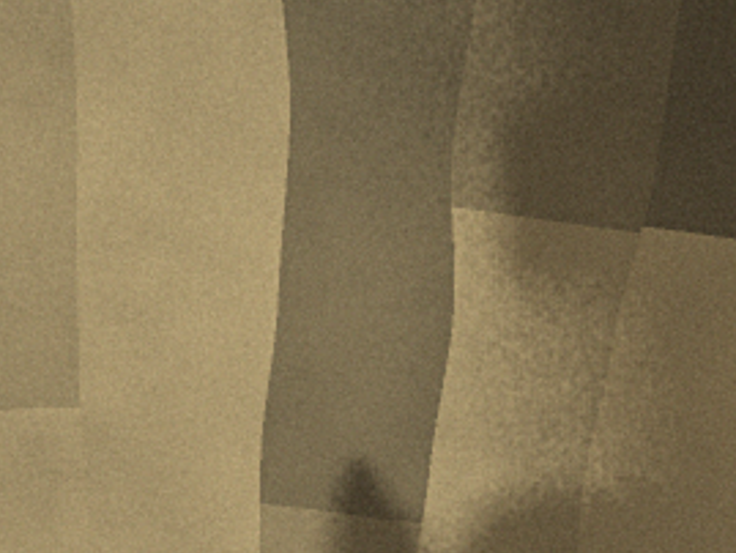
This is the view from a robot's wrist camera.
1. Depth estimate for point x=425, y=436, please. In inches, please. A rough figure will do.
8 in.
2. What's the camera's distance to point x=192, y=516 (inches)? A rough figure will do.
9 in.
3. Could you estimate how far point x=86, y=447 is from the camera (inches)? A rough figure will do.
9 in.
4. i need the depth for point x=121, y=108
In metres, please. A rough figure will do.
0.20 m.
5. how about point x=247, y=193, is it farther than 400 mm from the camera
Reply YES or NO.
NO.
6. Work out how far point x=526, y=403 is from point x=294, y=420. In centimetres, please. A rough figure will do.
4 cm.
